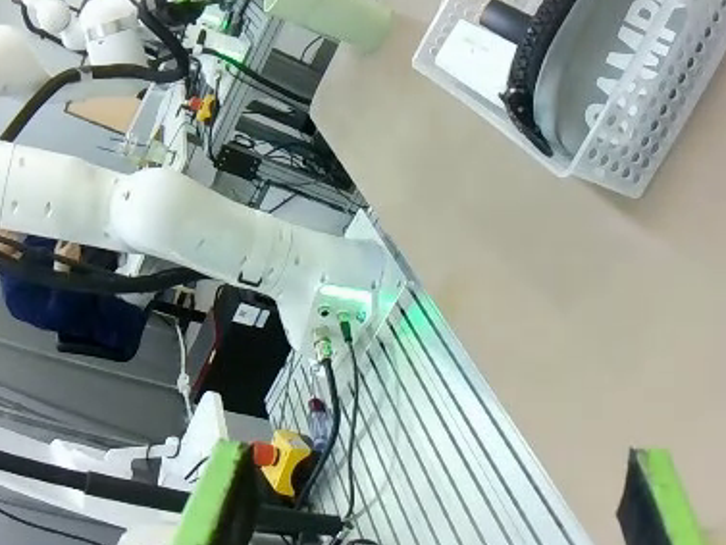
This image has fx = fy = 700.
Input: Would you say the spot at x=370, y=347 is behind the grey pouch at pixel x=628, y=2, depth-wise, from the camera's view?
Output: Yes.
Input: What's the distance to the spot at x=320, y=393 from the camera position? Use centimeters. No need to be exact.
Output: 105 centimeters.
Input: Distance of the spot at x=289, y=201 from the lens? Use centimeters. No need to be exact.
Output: 262 centimeters.
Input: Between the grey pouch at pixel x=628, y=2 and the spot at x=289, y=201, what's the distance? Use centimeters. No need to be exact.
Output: 225 centimeters.
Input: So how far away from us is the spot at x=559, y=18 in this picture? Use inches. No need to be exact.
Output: 16 inches.
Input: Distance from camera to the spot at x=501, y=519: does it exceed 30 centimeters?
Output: Yes.
